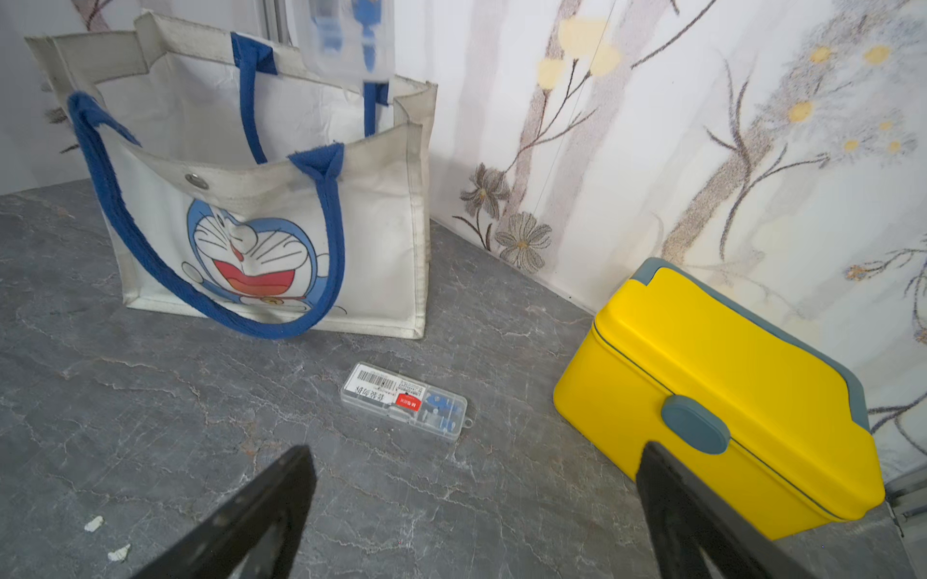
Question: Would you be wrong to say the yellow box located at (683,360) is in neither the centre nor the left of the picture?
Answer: No

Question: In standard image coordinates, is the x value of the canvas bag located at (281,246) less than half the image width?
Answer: Yes

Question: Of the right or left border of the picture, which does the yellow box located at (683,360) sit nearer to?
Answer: Right

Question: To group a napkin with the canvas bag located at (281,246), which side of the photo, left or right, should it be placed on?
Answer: Left

